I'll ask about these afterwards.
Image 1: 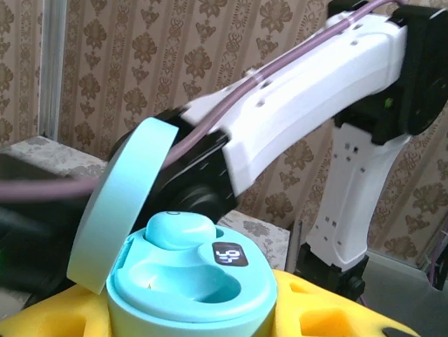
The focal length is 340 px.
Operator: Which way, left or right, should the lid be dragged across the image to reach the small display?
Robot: right
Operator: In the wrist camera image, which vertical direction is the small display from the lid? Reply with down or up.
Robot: down
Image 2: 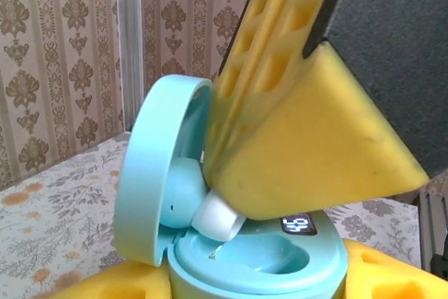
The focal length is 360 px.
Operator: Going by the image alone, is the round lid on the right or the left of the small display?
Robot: left
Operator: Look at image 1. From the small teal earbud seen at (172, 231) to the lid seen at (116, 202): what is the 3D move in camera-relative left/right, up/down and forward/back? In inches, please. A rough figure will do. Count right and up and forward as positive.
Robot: +0, +0, -1
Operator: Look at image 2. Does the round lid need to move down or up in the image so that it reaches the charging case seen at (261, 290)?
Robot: down
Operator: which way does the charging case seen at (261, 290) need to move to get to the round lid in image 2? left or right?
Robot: left
